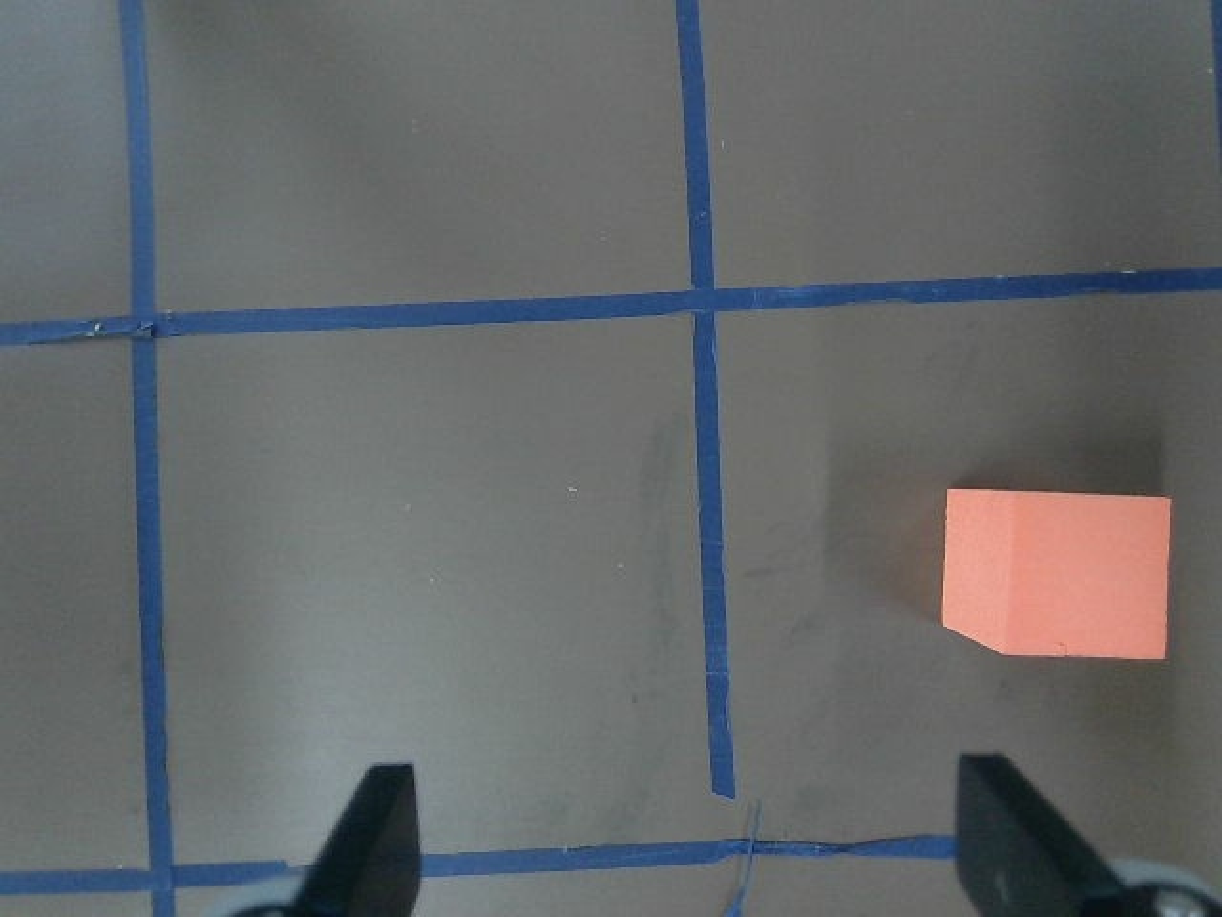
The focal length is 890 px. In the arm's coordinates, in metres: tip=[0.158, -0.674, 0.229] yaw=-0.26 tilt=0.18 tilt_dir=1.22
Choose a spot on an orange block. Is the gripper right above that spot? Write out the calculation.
Orange block: at (1054, 574)
Going straight down, the gripper lands at: (641, 633)
Error right in the picture ≈ 0.150 m
Error up in the picture ≈ 0.025 m
Picture right, in the arm's axes = (cos(yaw), sin(yaw)) = (cos(-0.26), sin(-0.26)) = (0.966, -0.257)
Picture up, in the arm's axes = (-sin(yaw), cos(yaw)) = (0.257, 0.966)
Move = error right × picture right + error up × picture up = 0.150 × (0.966, -0.257) + 0.025 × (0.257, 0.966) = (0.151, -0.014) m
Goal = tip + move = (0.158, -0.674) + (0.151, -0.014) = (0.309, -0.688) m
Distance to move = √(0.151² + (-0.014)²) = 0.152 m
Lined up (within 0.02 m)? 0.152 ≥ 0.02, so no
